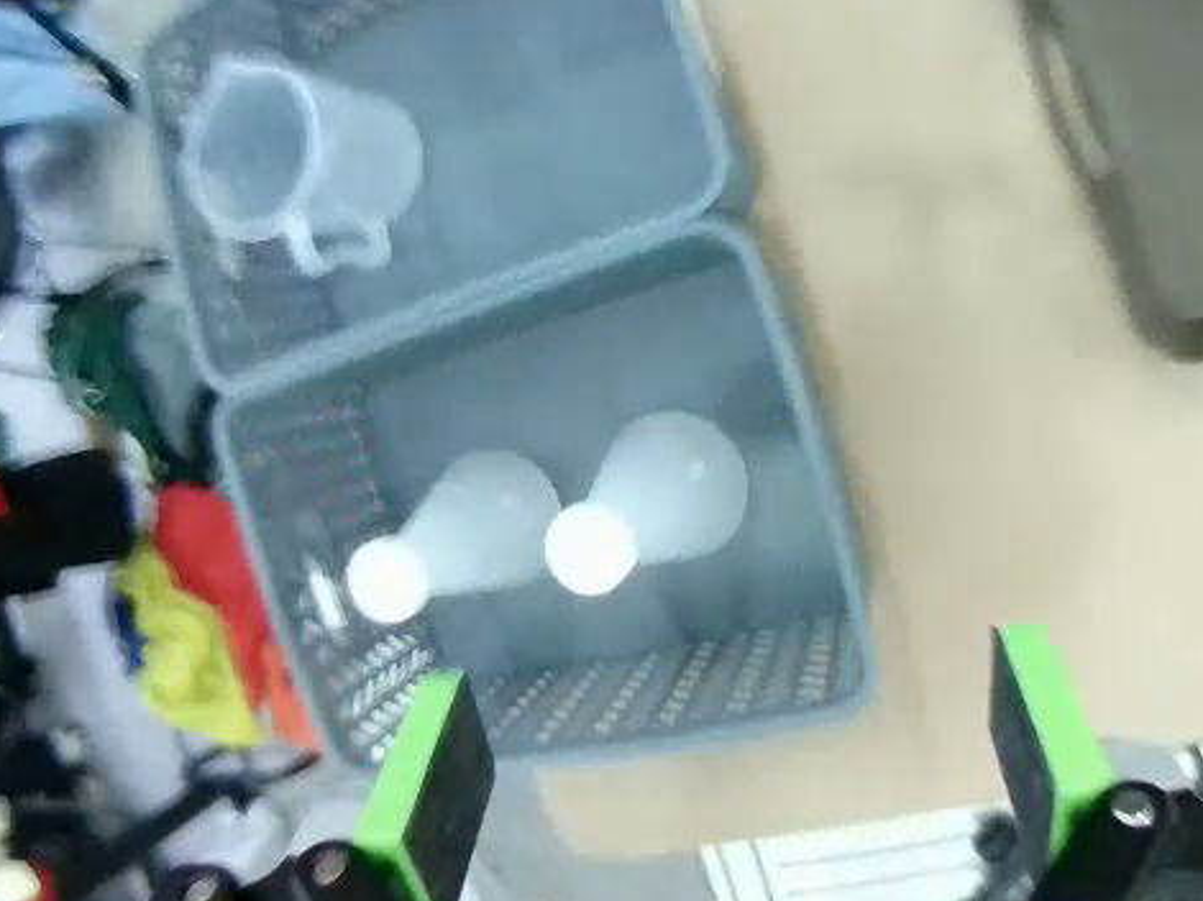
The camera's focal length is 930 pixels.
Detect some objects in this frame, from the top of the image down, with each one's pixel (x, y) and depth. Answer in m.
clear plastic measuring cup: [321, 167]; 0.446 m
gray plastic basket: [321, 459]; 0.539 m
white light bulb: [671, 487]; 0.447 m
white light bulb: [485, 523]; 0.487 m
red cloth: [198, 533]; 1.509 m
yellow cloth: [188, 674]; 1.468 m

